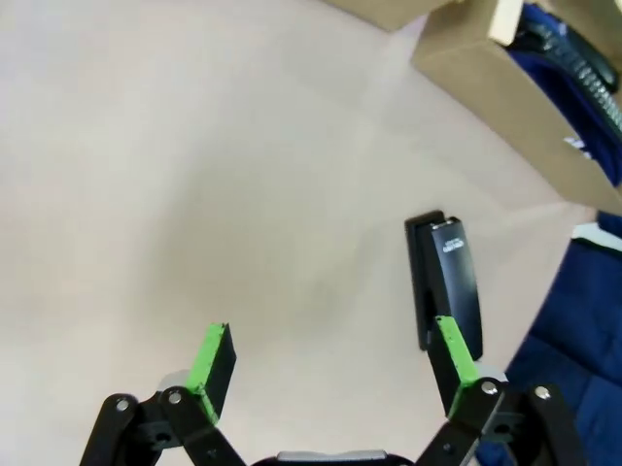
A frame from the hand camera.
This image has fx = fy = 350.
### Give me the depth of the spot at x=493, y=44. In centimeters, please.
Around 15 centimeters.

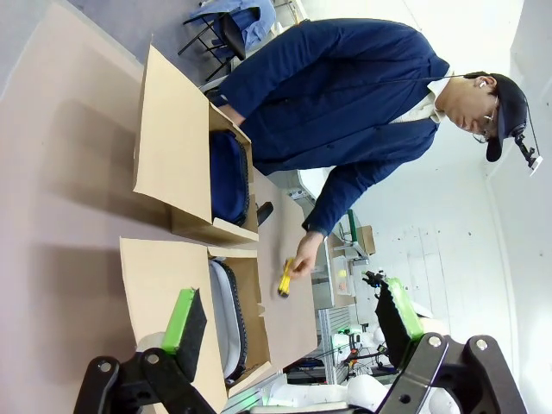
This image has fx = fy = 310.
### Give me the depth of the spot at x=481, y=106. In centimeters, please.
Around 67 centimeters.

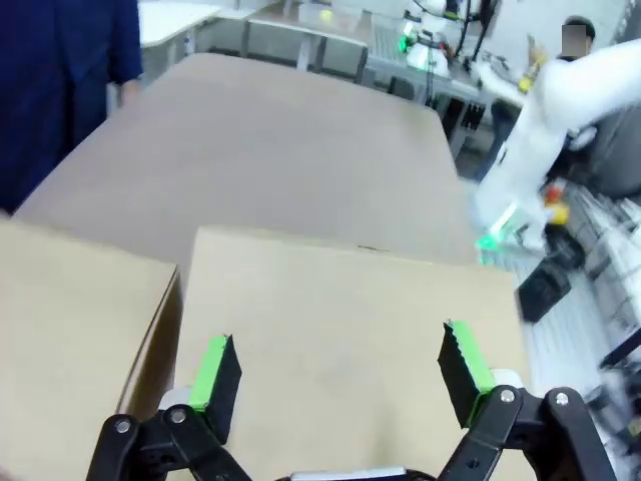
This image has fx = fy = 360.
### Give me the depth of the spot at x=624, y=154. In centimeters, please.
Around 225 centimeters.

